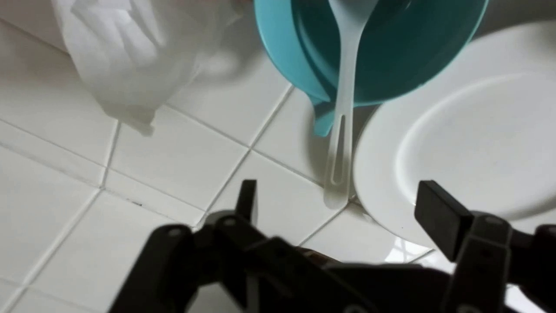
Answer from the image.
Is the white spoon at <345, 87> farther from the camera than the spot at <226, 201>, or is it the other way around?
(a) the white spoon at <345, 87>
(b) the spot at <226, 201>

(b) the spot at <226, 201>

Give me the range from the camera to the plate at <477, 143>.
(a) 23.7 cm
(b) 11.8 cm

(a) 23.7 cm

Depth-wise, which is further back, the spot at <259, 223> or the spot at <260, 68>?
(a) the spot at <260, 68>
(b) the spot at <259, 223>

(b) the spot at <259, 223>

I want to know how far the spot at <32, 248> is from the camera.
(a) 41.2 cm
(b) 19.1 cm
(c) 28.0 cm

(c) 28.0 cm

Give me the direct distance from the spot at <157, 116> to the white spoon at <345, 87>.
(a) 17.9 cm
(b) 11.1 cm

(a) 17.9 cm

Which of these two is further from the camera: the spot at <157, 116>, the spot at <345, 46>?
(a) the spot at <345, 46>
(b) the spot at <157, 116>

(b) the spot at <157, 116>

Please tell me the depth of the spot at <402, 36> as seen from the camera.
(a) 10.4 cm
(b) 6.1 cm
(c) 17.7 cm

(c) 17.7 cm

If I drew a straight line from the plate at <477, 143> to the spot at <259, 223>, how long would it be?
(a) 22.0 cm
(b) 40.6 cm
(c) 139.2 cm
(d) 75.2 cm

(a) 22.0 cm

